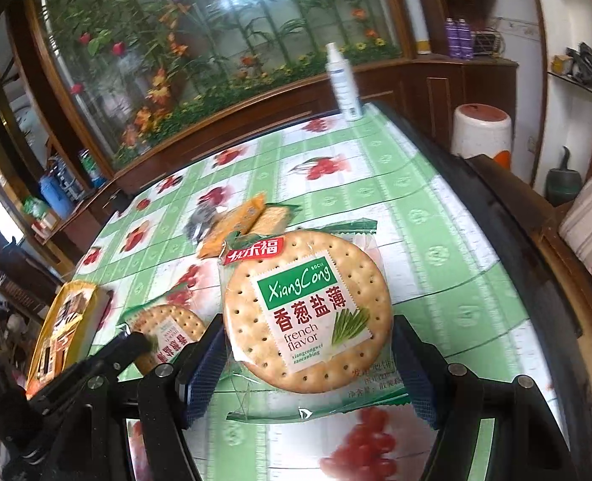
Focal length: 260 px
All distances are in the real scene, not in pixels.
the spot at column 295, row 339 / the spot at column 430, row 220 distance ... 8.4 in.
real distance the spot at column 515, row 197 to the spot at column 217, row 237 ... 30.2 in.
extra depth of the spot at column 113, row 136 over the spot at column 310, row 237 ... 41.3 in.
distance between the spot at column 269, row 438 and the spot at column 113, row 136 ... 65.3 in.
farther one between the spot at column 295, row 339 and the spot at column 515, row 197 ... The spot at column 515, row 197.
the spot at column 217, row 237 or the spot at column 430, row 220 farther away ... The spot at column 217, row 237.
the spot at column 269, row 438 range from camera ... 6.1 in.
